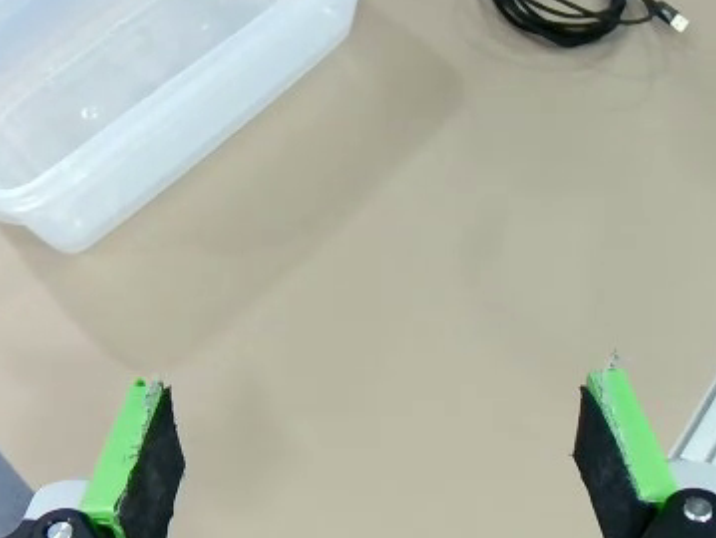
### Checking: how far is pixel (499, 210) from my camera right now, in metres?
0.506 m.

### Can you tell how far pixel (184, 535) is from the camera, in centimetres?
41.4 cm.

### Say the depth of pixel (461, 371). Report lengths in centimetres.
46.0 cm.

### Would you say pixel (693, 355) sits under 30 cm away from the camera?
No.

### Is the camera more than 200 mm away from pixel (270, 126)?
Yes.

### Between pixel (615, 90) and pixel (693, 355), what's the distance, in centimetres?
22.5 cm.

